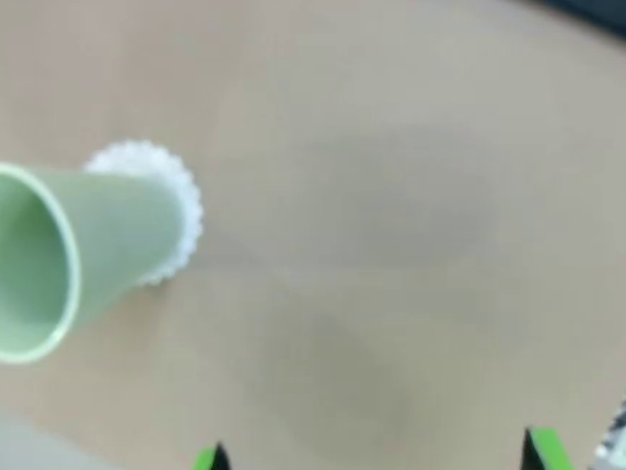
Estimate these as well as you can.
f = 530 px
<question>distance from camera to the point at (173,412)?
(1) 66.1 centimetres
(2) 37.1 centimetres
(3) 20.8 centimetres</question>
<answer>(2) 37.1 centimetres</answer>
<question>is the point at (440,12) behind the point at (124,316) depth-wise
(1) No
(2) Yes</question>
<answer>(1) No</answer>
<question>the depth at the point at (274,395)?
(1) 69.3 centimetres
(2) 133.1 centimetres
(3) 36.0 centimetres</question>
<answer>(3) 36.0 centimetres</answer>
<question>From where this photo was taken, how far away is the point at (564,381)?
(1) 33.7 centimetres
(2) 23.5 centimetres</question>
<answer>(1) 33.7 centimetres</answer>
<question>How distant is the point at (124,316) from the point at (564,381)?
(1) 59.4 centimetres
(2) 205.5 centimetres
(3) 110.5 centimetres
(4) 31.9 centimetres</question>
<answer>(4) 31.9 centimetres</answer>
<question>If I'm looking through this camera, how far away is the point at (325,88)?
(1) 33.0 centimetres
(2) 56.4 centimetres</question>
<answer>(1) 33.0 centimetres</answer>
